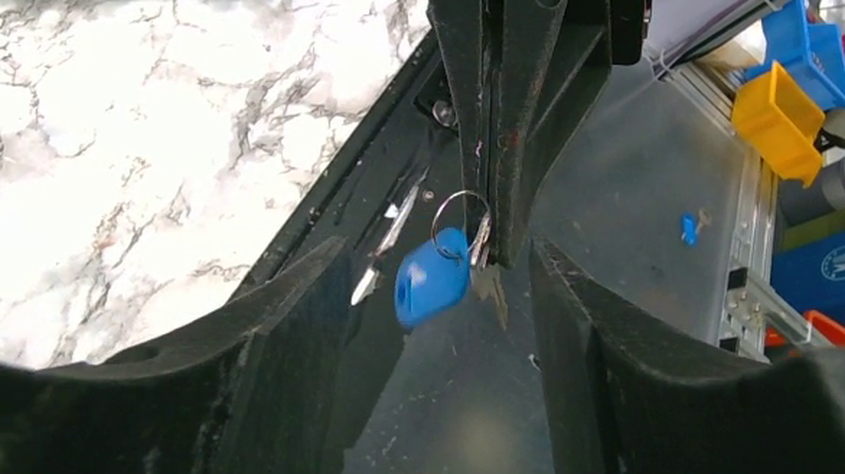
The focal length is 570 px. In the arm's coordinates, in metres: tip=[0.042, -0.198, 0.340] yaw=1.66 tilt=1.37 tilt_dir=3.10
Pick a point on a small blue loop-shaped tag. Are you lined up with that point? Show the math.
Small blue loop-shaped tag: pixel (434, 281)
Going straight down, the gripper lands at: (429, 257)
Offset right in the image ≈ 0.003 m
Offset up in the image ≈ -0.006 m
Image right, in the arm's axes = (cos(yaw), sin(yaw)) = (cos(1.66), sin(1.66)) = (-0.089, 0.996)
Image up, in the arm's axes = (-sin(yaw), cos(yaw)) = (-0.996, -0.089)
Move = offset right · image right + offset up · image up = 0.003 · (-0.089, 0.996) + (-0.006) · (-0.996, -0.089) = (0.006, 0.004) m
Target = tip + move = (0.042, -0.198) + (0.006, 0.004) = (0.048, -0.194) m
Distance to move = √(0.006² + 0.004²) = 0.007 m
Lined up (within 0.02 m)? 0.007 < 0.02, so yes
